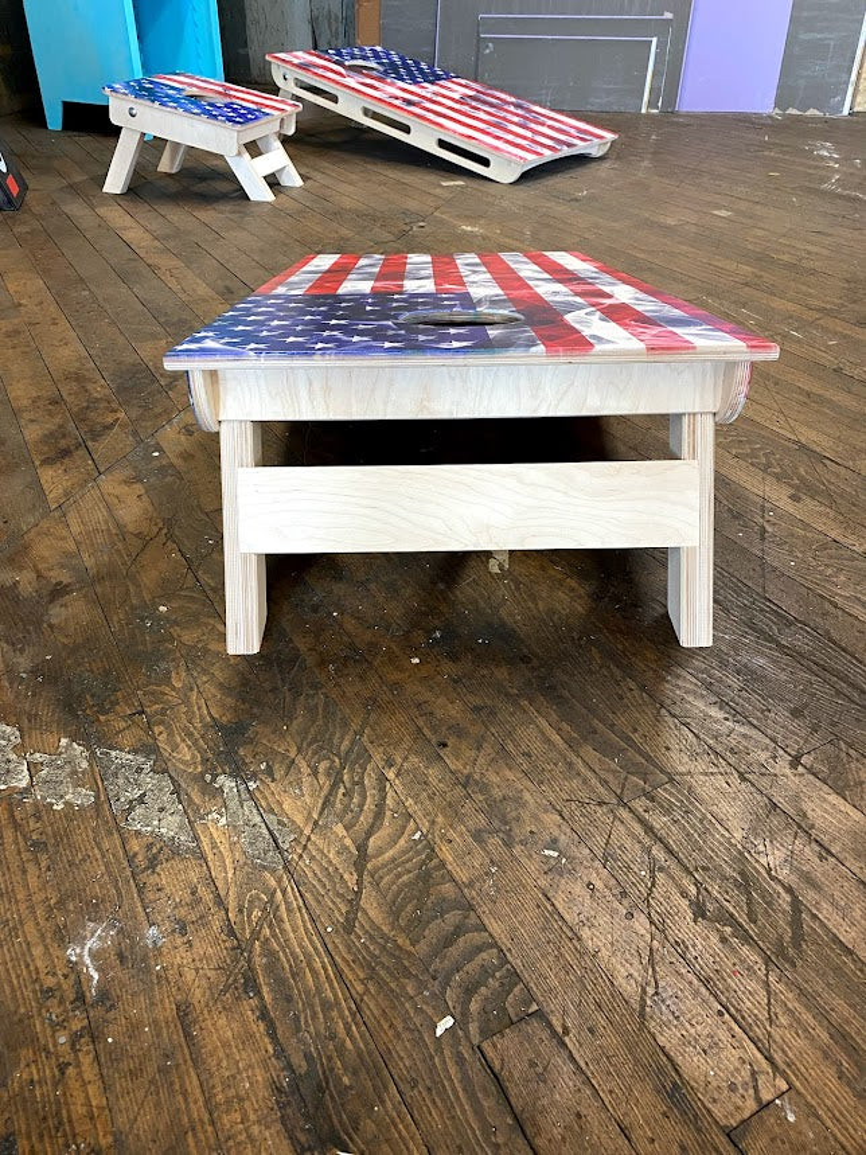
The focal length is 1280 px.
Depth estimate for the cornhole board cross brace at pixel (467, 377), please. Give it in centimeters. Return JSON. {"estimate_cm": 125}
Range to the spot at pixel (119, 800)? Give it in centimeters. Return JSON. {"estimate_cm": 117}
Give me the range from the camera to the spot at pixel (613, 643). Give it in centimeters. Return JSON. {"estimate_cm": 135}
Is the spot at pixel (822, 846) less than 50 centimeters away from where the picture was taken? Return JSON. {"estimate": false}
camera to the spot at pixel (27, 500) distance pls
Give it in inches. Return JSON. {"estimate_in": 63}
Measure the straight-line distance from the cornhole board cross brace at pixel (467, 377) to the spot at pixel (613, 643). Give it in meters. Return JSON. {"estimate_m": 0.32}
